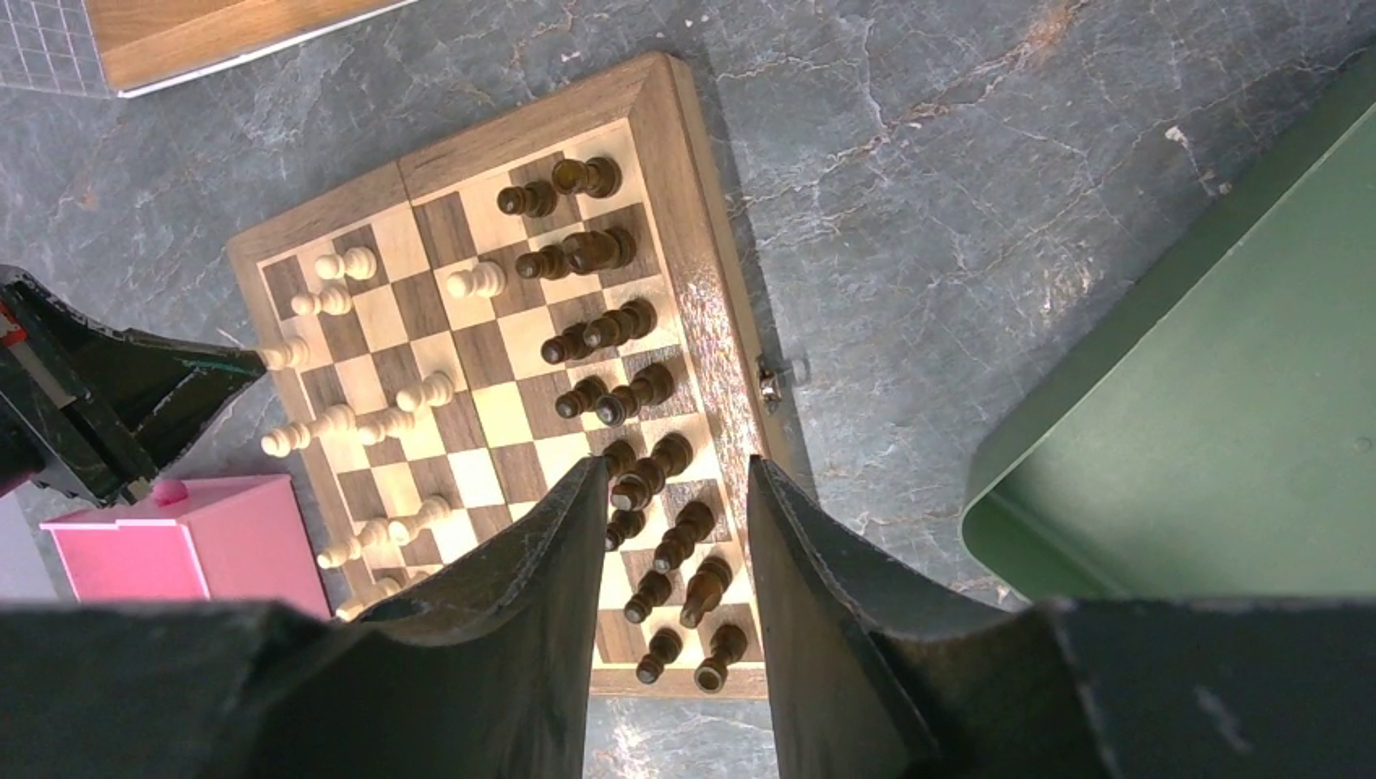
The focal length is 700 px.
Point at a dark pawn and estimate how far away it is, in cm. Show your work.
Pixel: (729, 640)
Edges: (704, 692), (737, 626)
Size in the image = sqrt((737 - 704)^2 + (692 - 626)^2) = 74 px
Physical size ≈ 3.3 cm
Depth = focal length * physical size / size in the image = 700 * 3.3 / 74 = 31.2 cm
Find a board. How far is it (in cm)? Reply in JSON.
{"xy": [494, 447], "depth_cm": 35.3}
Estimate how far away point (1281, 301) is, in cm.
23.4
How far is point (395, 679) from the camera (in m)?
0.046
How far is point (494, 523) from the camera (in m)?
0.367
